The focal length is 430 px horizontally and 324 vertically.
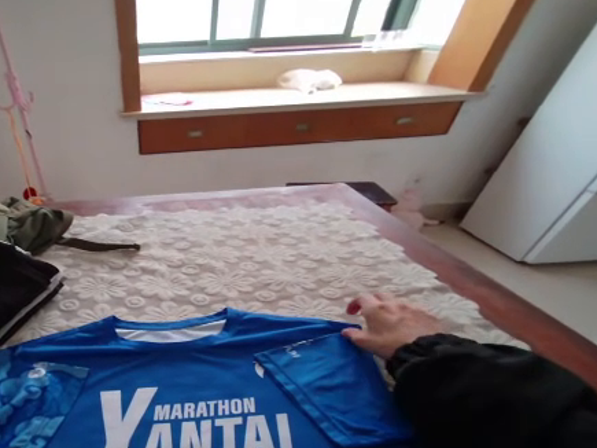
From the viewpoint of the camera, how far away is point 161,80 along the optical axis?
6.742 feet

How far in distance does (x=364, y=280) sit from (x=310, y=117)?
1.736m

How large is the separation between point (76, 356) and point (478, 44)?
2404mm

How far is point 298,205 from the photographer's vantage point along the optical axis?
104.2 centimetres

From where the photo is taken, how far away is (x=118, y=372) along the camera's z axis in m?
0.443

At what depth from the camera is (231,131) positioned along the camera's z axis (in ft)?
7.220

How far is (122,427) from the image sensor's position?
14.58 inches

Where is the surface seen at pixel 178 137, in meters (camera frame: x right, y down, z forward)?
(-0.552, -0.530, 2.102)

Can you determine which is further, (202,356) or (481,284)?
(481,284)

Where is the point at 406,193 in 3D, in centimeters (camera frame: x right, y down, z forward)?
(52.7, -18.0, 278.5)

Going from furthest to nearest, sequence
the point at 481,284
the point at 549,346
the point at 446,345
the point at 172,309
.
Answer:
the point at 481,284, the point at 549,346, the point at 172,309, the point at 446,345

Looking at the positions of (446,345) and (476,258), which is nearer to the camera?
(446,345)

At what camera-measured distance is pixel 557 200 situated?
240.8cm

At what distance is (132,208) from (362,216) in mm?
484

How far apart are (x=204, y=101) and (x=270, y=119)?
33.1 centimetres

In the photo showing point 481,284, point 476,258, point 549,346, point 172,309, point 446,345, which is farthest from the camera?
point 476,258

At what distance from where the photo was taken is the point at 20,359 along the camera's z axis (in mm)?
429

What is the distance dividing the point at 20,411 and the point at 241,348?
0.284 meters

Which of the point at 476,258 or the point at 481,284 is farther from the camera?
the point at 476,258

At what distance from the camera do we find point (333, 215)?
100.6 cm

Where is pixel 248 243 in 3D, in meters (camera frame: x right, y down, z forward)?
(-0.089, 0.045, 0.827)

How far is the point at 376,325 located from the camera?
1.741 ft

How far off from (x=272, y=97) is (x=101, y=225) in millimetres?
1649
